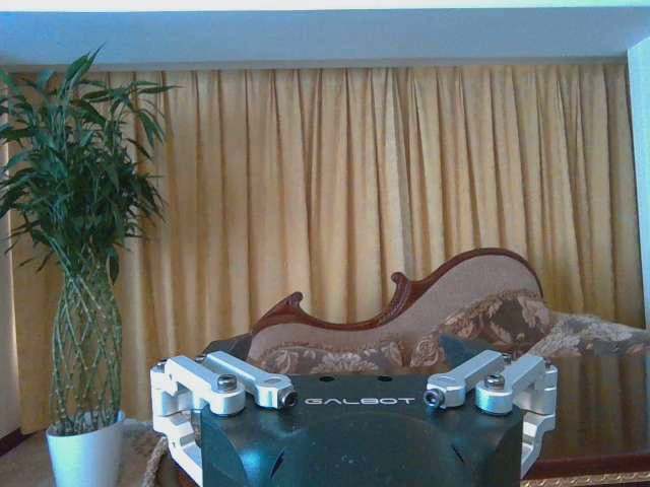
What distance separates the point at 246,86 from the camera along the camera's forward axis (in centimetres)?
268.0

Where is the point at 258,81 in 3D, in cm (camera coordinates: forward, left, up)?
(268.8, 46.2, 112.7)

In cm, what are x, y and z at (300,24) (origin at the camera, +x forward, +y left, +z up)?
(205.2, 13.8, 115.6)

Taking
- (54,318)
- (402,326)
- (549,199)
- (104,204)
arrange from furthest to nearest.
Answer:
(549,199) > (54,318) > (402,326) > (104,204)

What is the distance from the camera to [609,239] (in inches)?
111.98

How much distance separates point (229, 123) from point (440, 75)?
150.8 centimetres

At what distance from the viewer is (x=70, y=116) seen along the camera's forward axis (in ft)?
6.502

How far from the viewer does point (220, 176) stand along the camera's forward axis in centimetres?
265.3

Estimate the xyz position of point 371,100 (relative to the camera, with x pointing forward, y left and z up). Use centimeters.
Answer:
(273.5, -30.3, 101.2)

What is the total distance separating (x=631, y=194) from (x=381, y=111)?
1907 millimetres

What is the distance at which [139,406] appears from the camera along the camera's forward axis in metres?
2.565

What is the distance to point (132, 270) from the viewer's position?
257.8cm

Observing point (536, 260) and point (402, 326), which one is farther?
point (536, 260)

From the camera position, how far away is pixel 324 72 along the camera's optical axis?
2.721 m

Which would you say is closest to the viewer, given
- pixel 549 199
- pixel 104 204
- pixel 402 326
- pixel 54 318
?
pixel 104 204

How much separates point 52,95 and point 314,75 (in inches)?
60.63

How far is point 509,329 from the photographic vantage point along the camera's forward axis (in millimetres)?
1903

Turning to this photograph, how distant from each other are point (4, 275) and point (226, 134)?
1657 millimetres

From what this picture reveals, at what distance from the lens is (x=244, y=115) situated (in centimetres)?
267.6

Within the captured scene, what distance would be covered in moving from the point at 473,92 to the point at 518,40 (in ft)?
1.713

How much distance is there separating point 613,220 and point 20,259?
158.67 inches

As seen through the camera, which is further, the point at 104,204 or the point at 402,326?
the point at 402,326

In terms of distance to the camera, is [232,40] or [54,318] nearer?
[232,40]
